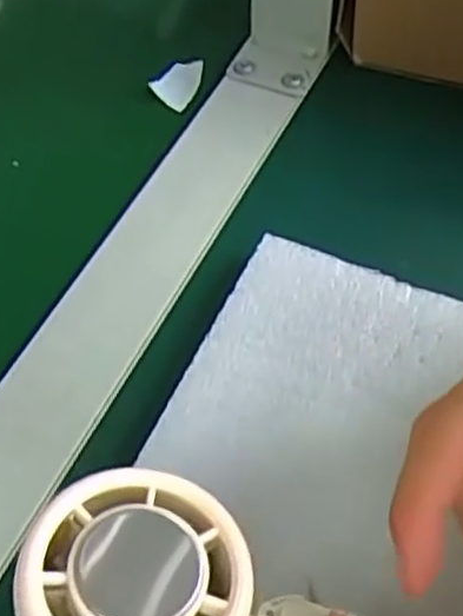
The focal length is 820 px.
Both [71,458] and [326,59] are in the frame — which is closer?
[71,458]

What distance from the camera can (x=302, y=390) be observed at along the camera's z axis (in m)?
0.284

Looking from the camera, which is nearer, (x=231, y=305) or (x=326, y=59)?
(x=231, y=305)

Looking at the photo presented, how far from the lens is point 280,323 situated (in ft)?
0.982

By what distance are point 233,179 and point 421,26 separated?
11.0 centimetres

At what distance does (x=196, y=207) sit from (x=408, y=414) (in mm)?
132

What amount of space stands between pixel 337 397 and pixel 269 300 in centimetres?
4.6

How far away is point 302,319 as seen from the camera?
0.984 feet

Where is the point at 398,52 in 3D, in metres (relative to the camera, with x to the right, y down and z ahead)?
(0.078, -0.119, 0.390)

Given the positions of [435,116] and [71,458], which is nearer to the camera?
[71,458]

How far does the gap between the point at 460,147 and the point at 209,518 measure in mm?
236

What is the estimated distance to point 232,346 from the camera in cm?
29.4

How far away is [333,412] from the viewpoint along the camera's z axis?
11.02 inches

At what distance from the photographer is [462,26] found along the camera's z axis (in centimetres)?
36.3

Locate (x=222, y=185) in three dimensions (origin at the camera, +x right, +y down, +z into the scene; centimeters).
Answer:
(-0.4, -5.3, 36.0)

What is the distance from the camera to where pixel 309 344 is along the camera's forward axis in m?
0.295

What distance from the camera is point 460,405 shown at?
19.7cm

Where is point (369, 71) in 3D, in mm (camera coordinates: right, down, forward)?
(66, -112, 397)

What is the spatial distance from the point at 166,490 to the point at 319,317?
11.4 centimetres

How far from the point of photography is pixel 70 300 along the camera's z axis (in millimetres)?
319

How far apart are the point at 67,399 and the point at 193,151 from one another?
13.1cm
